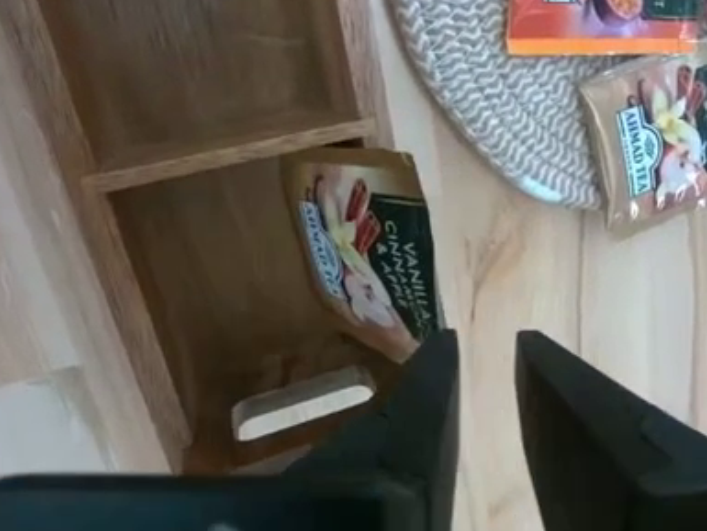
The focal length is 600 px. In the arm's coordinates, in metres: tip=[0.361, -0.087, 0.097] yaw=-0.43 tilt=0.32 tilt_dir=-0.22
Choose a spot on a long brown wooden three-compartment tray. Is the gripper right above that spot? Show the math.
Long brown wooden three-compartment tray: pixel (186, 254)
Going straight down, the gripper lands at: (431, 286)
Error right in the picture: about -0.059 m
Error up in the picture: about -0.008 m, ignoring height (the point only appears above the landing spot because of the viewpoint)
Picture right, in the arm's axes = (cos(yaw), sin(yaw)) = (cos(-0.43), sin(-0.43)) = (0.909, -0.417)
Picture up, in the arm's axes = (-sin(yaw), cos(yaw)) = (0.417, 0.909)
Move = error right * picture right + error up * picture up = -0.059 * (0.909, -0.417) + (-0.008) * (0.417, 0.909) = (-0.057, 0.017) m
Target = tip + move = (0.361, -0.087) + (-0.057, 0.017) = (0.304, -0.070) m
Distance to move = sqrt((-0.057)^2 + 0.017^2) = 0.059 m
Lined up (within 0.02 m)? 0.059 >= 0.02, so no
